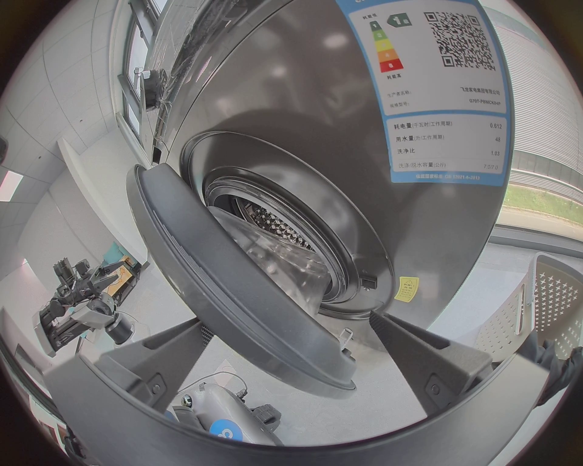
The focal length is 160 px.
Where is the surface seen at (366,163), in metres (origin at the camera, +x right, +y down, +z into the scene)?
(0.043, -0.041, 0.082)

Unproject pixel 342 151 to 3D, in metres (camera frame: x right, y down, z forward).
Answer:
(0.030, -0.048, 0.085)

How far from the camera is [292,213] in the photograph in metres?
0.167

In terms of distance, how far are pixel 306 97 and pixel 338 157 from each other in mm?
40

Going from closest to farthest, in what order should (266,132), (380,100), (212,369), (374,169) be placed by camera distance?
(380,100) < (374,169) < (266,132) < (212,369)

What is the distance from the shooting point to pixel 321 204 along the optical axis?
5.17 inches

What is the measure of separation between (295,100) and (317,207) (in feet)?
0.282

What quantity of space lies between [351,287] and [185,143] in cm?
30.0

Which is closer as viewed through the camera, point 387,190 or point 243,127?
point 387,190

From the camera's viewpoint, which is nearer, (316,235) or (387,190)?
(387,190)

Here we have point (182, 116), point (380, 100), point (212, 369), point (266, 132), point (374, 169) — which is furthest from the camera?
point (212, 369)

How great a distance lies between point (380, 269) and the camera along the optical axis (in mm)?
145

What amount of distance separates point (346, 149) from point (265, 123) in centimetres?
5.9

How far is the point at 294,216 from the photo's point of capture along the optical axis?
16.8 cm

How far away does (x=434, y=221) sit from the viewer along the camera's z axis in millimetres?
79

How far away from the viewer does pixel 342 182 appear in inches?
3.97

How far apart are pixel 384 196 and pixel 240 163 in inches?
5.30

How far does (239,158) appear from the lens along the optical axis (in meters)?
0.141

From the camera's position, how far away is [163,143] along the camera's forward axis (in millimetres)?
198

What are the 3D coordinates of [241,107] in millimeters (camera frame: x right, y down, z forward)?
(-37, -92, 94)

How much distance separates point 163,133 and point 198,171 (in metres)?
0.086

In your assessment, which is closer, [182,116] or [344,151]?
[344,151]

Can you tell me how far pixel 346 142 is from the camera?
0.261ft
